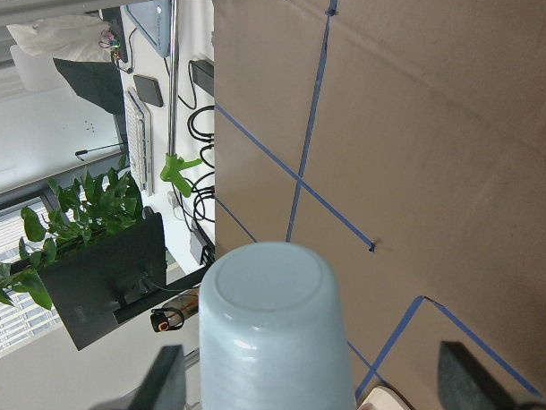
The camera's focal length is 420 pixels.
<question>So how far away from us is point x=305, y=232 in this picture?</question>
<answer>687 mm</answer>
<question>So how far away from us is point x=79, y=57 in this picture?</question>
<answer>1541 mm</answer>
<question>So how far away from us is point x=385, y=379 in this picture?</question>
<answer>675 mm</answer>
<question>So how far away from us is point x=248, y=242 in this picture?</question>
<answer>886 mm</answer>
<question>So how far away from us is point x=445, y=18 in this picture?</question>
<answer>360 mm</answer>
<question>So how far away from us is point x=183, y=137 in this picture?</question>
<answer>1091 mm</answer>
